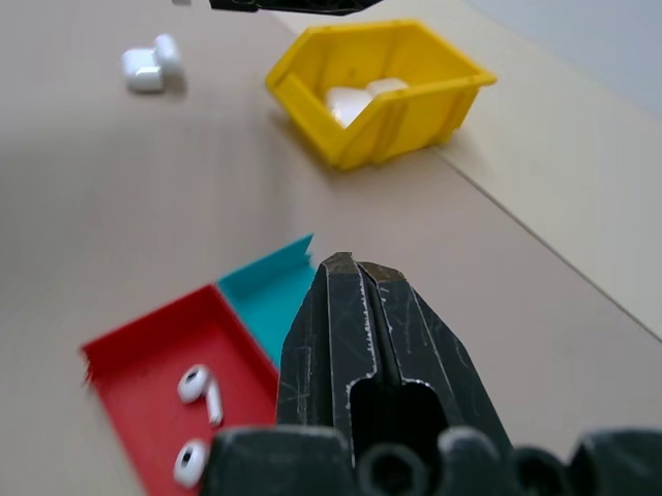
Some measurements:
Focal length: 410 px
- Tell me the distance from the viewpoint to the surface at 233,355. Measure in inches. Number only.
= 9.0
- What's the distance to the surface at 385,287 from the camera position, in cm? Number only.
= 7.4
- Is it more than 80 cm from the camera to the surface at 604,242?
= no
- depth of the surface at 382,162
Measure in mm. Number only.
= 373
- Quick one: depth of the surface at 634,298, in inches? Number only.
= 12.9
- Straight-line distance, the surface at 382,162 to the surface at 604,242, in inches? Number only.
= 8.3
